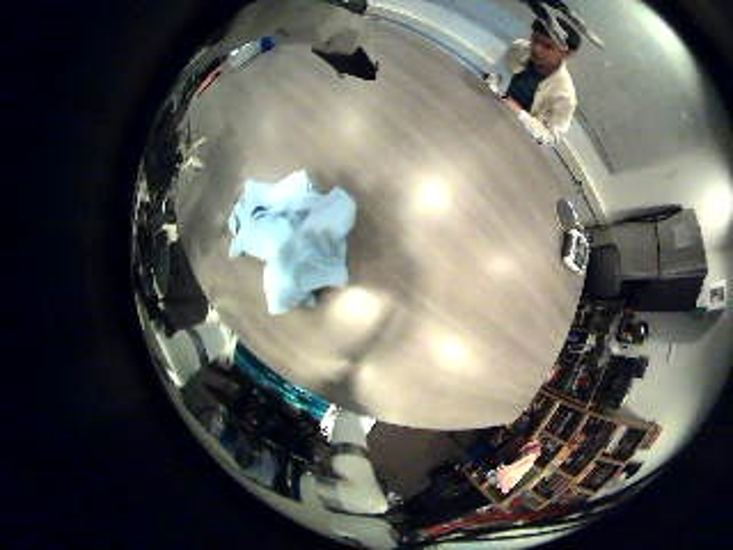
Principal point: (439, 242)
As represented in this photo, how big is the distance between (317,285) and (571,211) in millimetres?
967

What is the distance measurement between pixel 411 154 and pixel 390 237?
0.22 m

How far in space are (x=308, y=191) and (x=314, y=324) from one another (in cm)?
26.7

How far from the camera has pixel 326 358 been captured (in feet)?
0.89

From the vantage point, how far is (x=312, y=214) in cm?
23.5

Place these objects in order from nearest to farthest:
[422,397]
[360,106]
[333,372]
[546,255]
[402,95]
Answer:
1. [333,372]
2. [422,397]
3. [360,106]
4. [402,95]
5. [546,255]

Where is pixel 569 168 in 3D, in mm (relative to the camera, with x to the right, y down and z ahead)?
(1396, -796, 1489)

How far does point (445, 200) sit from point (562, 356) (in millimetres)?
2356

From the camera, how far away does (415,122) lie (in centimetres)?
42.8

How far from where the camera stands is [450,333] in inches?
15.15

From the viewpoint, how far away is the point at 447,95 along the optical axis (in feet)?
1.63

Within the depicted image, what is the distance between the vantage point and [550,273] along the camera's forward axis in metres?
0.57

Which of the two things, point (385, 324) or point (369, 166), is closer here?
point (385, 324)

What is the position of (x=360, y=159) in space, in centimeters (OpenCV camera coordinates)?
(-18.5, -19.3, 35.5)

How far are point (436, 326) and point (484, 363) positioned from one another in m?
0.20

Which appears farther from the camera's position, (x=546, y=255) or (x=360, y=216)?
(x=546, y=255)

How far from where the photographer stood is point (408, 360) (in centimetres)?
33.8

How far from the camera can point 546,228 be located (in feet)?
1.93

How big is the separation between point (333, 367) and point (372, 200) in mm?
374

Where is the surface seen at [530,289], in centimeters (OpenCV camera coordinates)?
(29.5, 15.6, 51.1)

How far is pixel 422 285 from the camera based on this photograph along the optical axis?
0.38 meters

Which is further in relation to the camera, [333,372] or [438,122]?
[438,122]

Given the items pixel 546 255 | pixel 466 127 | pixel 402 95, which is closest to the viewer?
pixel 402 95
